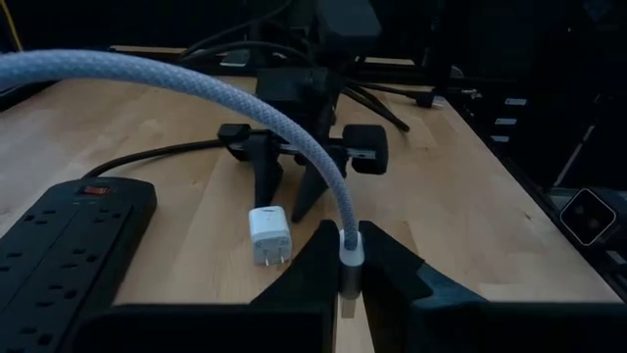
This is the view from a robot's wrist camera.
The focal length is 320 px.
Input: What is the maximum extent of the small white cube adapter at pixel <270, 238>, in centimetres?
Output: approximately 4.8 cm
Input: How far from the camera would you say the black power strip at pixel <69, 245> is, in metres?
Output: approximately 0.236 m
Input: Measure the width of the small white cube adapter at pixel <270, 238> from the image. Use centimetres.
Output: approximately 3.2 cm
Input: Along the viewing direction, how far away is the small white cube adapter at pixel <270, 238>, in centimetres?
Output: approximately 25.8 cm
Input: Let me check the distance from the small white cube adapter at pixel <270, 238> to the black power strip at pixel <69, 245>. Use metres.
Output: approximately 0.151 m
